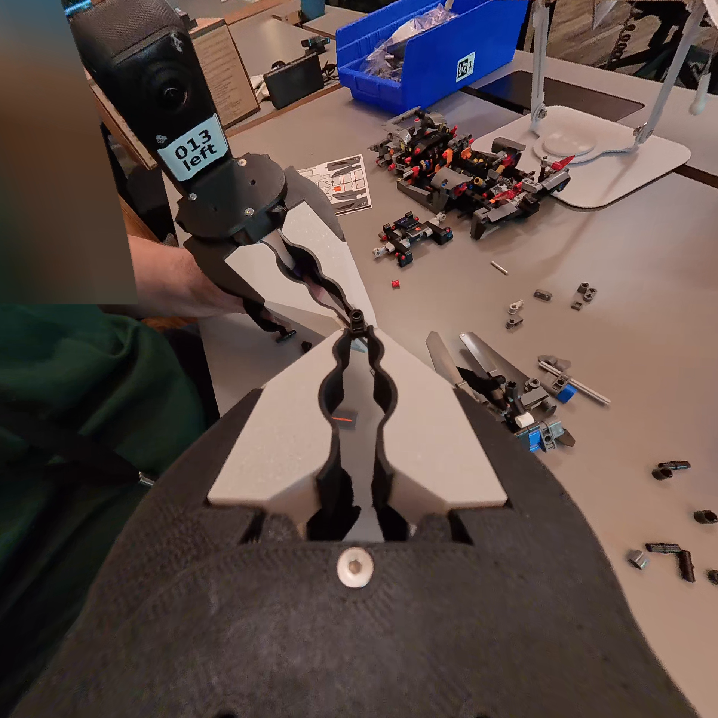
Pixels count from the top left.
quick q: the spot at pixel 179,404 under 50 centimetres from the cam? yes
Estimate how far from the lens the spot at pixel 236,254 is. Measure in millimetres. 183 millimetres
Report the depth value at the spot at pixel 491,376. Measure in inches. 9.9 inches
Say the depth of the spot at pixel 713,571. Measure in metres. 0.175 metres
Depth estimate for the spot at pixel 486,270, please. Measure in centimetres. 33.2 centimetres
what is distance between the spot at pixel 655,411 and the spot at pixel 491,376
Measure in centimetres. 11.9 centimetres
